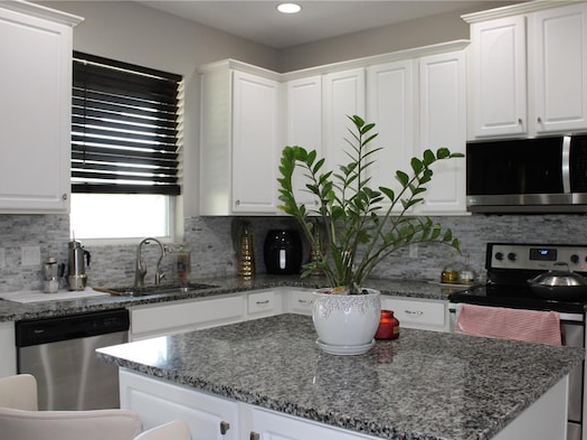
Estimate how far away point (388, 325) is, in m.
2.041
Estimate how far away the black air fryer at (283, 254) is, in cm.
463.7
